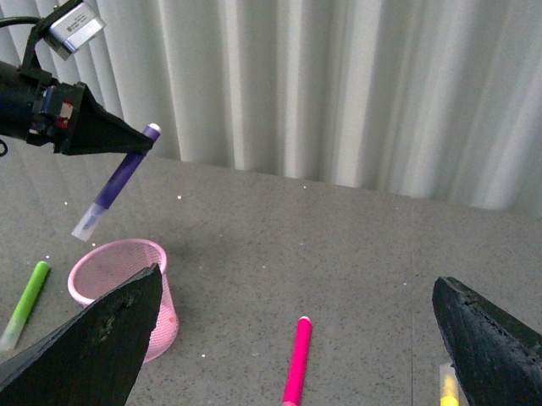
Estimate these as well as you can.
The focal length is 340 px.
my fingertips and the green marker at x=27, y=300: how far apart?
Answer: 0.445 m.
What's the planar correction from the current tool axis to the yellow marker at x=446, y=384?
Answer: 0.160 m right; 0.238 m down.
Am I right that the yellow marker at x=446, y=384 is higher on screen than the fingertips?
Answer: No.
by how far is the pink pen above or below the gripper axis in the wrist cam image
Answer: 0.236 m down.
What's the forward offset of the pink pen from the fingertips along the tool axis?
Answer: 0.125 m.
